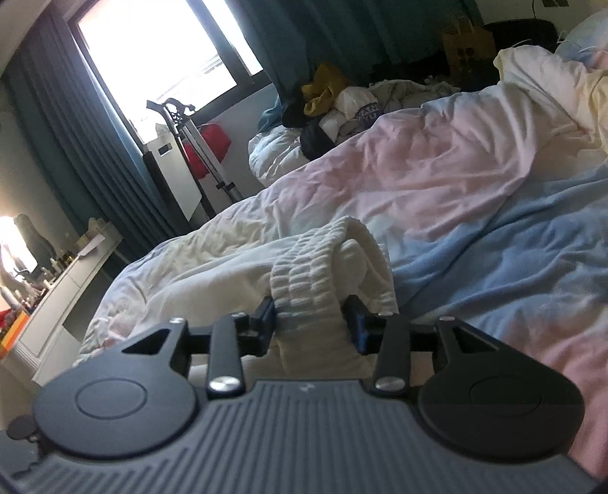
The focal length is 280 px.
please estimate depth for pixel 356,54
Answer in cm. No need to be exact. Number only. 132
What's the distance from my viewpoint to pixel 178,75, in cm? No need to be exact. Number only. 148
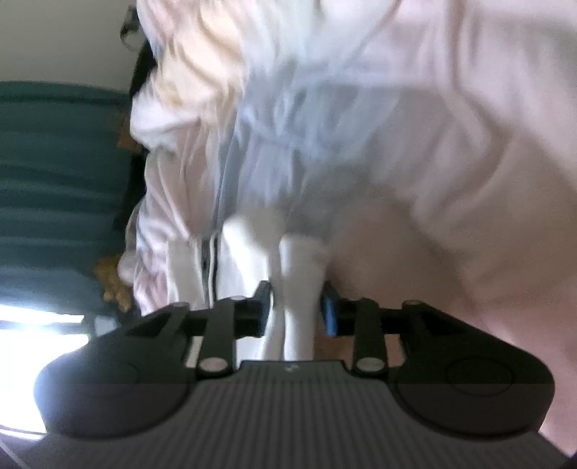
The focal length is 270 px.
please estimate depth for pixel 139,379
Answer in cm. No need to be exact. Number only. 5
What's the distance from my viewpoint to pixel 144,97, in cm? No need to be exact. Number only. 46
